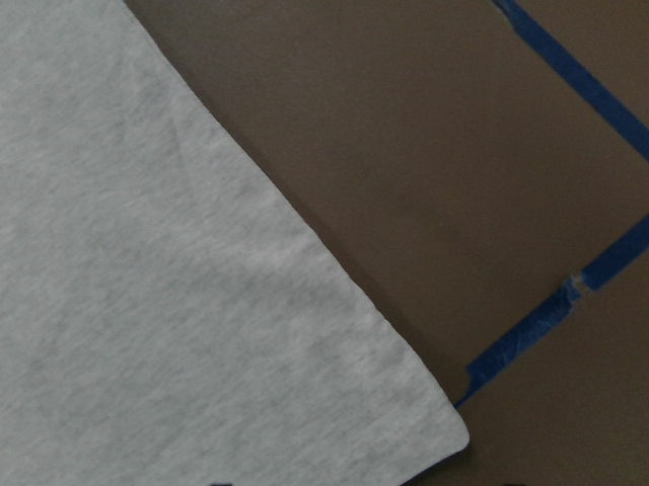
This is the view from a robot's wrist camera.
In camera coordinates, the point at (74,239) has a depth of 8 in.
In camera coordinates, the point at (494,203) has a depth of 8 in.
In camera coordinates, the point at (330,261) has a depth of 8 in.
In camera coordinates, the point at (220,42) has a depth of 9 in.
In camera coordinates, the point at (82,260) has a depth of 8 in.
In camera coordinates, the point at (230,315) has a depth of 8 in.
